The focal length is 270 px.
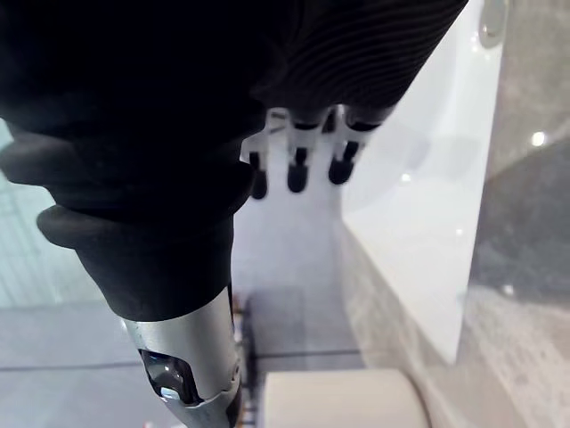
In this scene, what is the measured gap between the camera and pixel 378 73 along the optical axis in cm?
7.4

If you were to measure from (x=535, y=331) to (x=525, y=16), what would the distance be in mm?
134

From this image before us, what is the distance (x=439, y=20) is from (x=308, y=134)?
0.06m

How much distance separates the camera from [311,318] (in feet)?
2.00

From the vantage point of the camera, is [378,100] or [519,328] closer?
[378,100]

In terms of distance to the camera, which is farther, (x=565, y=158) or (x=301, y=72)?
(x=565, y=158)

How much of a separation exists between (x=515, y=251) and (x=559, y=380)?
0.05 metres

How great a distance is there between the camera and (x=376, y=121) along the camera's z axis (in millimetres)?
102

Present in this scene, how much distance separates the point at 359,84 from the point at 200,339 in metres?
0.09

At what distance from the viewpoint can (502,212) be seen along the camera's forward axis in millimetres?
127

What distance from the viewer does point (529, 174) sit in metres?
0.11

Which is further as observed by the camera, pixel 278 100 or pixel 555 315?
pixel 555 315

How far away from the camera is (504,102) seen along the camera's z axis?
0.406 ft

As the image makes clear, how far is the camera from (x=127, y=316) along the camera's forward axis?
67mm

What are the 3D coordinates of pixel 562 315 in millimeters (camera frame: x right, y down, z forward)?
(108, 35, 100)

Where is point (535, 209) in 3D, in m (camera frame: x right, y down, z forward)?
(0.106, -0.006, 0.110)

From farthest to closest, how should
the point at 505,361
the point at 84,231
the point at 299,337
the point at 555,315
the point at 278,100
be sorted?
the point at 299,337, the point at 505,361, the point at 555,315, the point at 278,100, the point at 84,231

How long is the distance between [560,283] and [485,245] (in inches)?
1.57

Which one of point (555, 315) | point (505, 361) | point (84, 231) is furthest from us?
point (505, 361)

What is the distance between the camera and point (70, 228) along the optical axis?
0.05 metres

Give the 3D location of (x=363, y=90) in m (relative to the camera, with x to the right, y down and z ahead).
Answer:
(0.025, -0.040, 0.080)

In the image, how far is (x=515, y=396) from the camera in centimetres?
12.4
